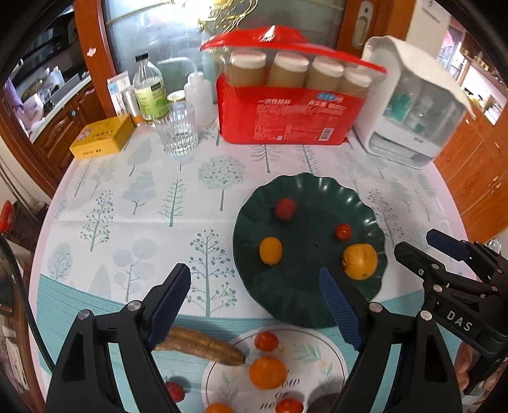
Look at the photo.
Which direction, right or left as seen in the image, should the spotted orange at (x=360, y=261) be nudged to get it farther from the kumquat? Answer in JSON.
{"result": "right"}
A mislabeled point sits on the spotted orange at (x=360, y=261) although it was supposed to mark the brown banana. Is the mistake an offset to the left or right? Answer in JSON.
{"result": "right"}
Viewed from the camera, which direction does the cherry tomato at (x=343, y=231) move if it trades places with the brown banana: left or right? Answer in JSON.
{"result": "left"}
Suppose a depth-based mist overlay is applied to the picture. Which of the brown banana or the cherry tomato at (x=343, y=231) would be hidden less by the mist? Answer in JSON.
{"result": "the brown banana"}
